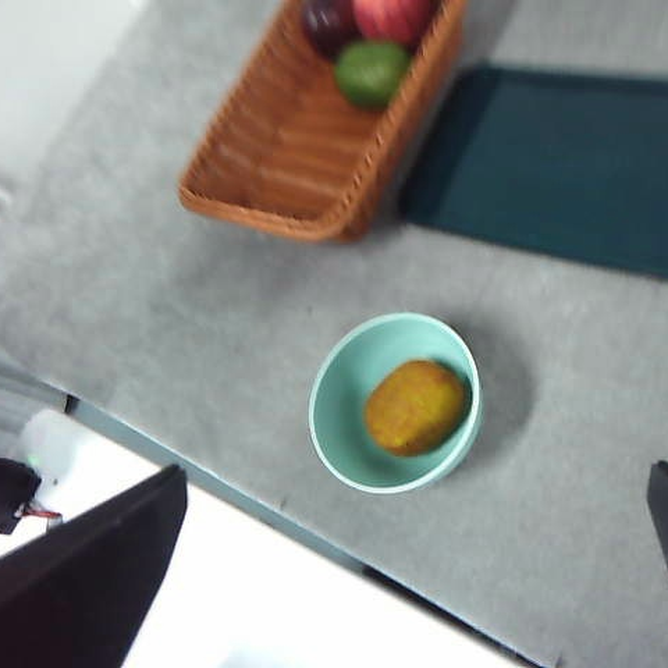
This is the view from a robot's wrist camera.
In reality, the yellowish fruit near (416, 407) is 7.2 centimetres wide.
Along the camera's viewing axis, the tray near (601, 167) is 46.8 centimetres out.
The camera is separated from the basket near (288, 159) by 59.3 centimetres.
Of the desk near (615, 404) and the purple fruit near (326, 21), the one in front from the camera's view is the desk.
